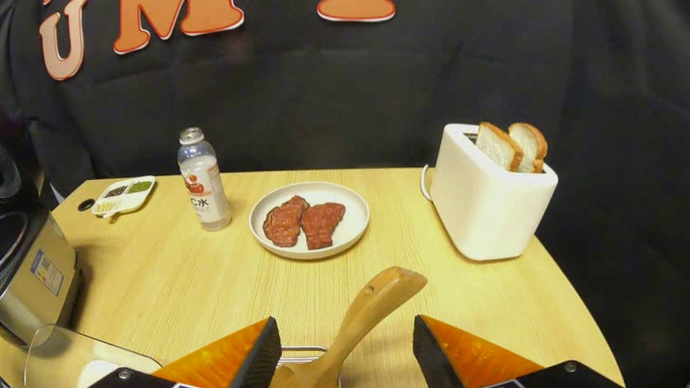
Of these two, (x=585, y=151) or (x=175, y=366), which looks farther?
(x=585, y=151)

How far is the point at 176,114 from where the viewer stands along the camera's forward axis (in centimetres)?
59.6

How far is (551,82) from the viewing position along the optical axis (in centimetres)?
54.3

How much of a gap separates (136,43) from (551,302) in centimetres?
99.1

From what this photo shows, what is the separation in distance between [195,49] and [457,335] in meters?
0.698

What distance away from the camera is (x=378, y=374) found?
0.255 m

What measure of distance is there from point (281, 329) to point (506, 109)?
2.268 ft

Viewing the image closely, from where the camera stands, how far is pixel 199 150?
1.340ft

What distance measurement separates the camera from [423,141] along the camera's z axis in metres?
0.659

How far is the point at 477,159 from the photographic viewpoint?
356 millimetres

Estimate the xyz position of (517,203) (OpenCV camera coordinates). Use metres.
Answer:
(0.221, 0.015, 0.326)

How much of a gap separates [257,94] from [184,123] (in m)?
0.209

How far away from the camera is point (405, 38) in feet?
1.686

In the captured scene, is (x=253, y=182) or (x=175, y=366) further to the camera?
(x=253, y=182)

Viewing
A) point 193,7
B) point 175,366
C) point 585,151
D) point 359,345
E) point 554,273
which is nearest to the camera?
point 175,366

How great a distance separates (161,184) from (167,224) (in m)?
0.214

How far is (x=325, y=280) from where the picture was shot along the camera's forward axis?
38.7 centimetres

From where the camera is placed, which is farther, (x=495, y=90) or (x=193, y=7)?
(x=495, y=90)

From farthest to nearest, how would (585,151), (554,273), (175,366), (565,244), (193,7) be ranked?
(565,244) > (585,151) > (193,7) > (554,273) > (175,366)

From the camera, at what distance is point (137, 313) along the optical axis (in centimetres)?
30.5

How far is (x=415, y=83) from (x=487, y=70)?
0.177 meters

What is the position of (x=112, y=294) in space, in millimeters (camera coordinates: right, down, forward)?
(-370, 182, 325)

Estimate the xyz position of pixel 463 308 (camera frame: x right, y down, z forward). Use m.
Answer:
(0.153, 0.169, 0.329)
